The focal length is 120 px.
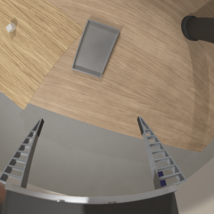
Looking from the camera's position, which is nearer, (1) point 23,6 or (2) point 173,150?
(1) point 23,6

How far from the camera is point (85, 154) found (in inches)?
77.68

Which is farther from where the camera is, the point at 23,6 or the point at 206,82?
the point at 206,82

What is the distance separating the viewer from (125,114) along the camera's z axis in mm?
470

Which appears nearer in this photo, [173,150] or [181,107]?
[181,107]

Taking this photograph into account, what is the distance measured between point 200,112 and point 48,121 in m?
1.67

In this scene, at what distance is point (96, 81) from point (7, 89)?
0.37m

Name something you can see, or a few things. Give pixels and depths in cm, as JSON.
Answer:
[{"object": "cube", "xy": [10, 27], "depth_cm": 24.5}, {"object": "tray", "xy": [94, 48], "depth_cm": 33.3}]

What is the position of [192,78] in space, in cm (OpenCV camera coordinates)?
(33.8, -11.0, 39.4)

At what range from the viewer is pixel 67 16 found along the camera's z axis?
0.27 meters

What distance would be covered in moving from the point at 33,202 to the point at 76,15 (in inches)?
15.58

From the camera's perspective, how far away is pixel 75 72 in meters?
0.37

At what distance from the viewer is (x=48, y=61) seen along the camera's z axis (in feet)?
1.13

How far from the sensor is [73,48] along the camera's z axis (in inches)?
13.03

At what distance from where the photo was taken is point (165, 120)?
495mm

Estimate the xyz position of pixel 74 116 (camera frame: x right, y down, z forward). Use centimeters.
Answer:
(-12.5, 3.5, 46.4)

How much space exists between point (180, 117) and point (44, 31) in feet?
2.06

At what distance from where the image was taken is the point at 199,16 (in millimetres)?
263
